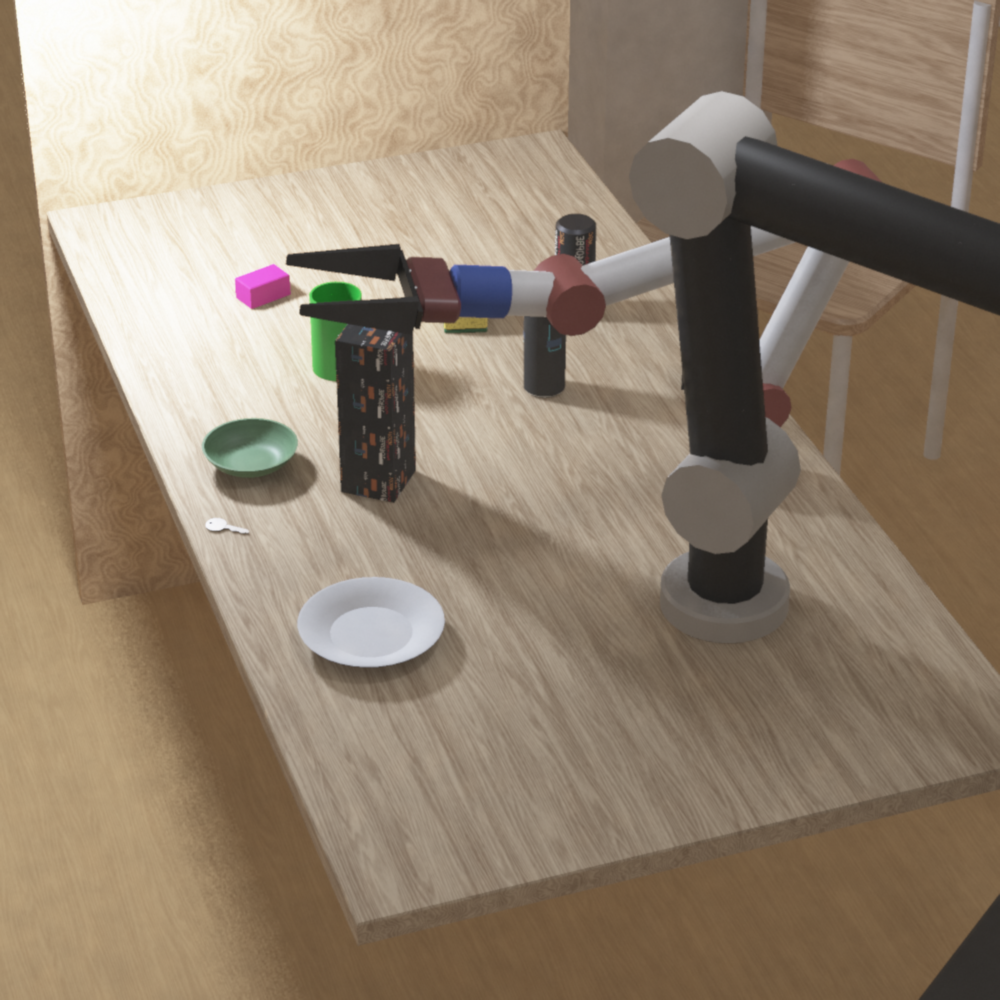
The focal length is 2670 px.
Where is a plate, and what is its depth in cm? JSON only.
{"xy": [371, 621], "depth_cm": 296.1}
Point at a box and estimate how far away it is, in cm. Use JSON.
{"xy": [375, 411], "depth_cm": 309.0}
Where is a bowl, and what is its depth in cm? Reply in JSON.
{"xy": [250, 446], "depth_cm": 324.7}
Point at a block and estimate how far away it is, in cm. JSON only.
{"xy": [262, 286], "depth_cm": 351.3}
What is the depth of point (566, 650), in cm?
292.6
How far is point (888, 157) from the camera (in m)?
5.356
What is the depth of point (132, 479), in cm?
403.5
